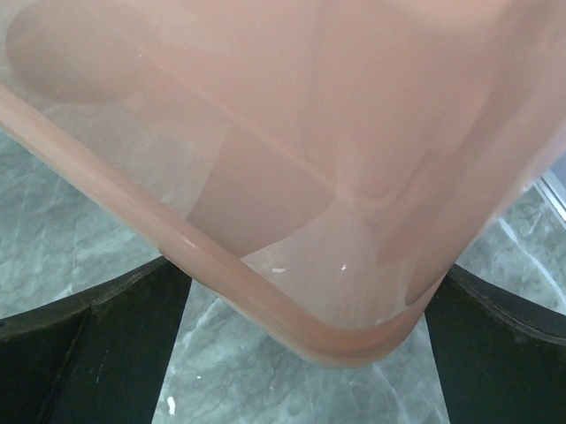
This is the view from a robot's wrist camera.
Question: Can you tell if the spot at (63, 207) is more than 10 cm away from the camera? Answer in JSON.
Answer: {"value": true}

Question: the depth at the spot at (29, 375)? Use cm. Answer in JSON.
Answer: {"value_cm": 7.1}

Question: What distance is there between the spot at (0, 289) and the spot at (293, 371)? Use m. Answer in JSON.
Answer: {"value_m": 0.164}

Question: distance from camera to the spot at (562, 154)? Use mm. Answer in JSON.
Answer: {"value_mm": 258}

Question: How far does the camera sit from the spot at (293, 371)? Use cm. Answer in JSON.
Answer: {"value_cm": 20.3}

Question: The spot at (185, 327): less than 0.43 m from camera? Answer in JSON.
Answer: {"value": true}

